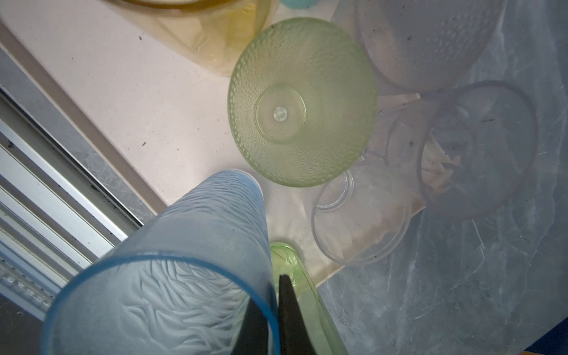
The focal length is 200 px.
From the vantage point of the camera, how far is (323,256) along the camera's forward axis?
0.768 ft

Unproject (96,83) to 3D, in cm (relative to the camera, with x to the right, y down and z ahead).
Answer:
(-15.5, -7.1, 17.2)

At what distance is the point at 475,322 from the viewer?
0.954ft

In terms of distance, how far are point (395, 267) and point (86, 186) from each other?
1.172ft

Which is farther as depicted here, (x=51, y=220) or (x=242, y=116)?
(x=51, y=220)

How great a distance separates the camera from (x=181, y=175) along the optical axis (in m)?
0.196

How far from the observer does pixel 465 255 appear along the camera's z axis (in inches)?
10.35

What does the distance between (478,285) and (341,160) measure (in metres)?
0.333

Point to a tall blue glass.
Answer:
[197, 234]

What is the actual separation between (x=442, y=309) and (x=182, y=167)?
1.250 ft

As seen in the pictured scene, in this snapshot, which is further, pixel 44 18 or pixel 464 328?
pixel 464 328

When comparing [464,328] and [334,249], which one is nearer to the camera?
[334,249]

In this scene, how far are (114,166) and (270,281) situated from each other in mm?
182

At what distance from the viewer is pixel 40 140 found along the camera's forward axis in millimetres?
182

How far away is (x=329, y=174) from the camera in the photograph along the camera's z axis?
0.361 feet

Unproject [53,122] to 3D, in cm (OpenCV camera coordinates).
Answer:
(-20.0, -4.1, 17.8)

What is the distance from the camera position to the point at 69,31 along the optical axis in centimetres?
16.2

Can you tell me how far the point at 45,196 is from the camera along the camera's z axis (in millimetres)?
192
